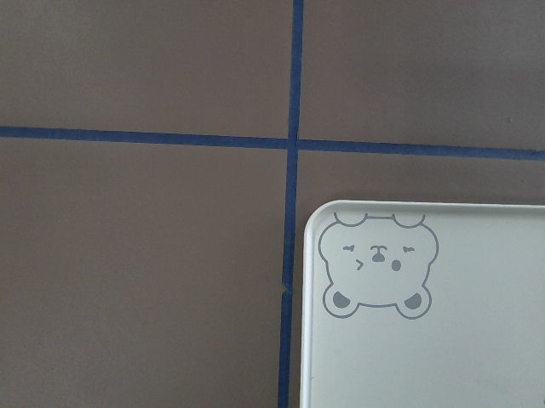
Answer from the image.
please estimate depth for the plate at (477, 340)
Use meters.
0.373 m.

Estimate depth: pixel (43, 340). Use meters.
0.364 m.

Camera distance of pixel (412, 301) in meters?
0.372 m.

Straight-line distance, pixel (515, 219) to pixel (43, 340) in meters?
0.456 m.

